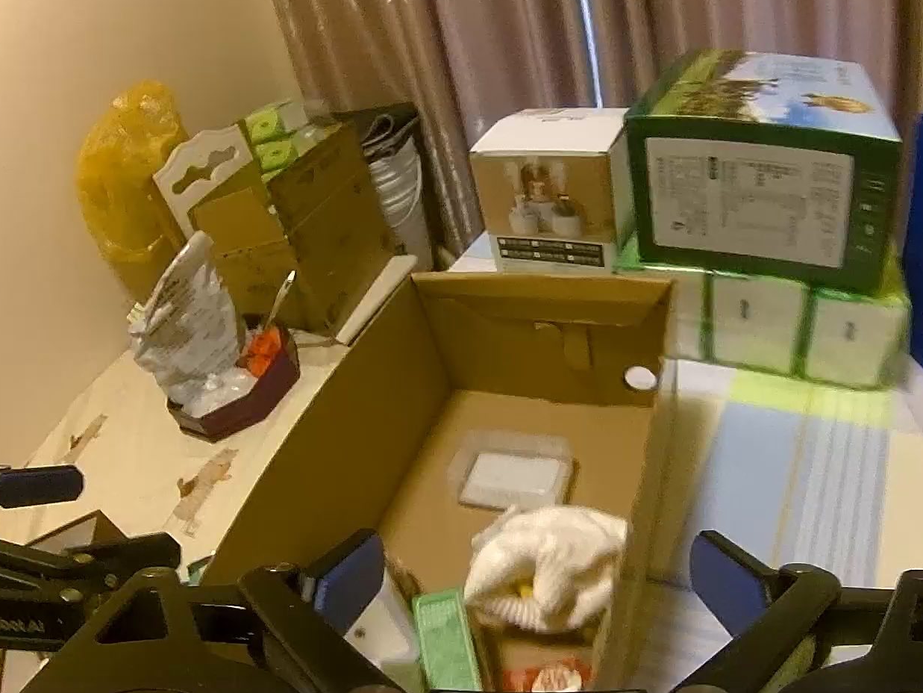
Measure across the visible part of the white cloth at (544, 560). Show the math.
Physical size ~ 7.6 cm
Edge pixels: (531, 630), (555, 505)
Size in the image = sqrt((555 - 531)**2 + (630 - 505)**2) = 127 px
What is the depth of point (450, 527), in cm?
41.1
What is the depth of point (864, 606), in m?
0.074
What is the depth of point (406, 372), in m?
0.440
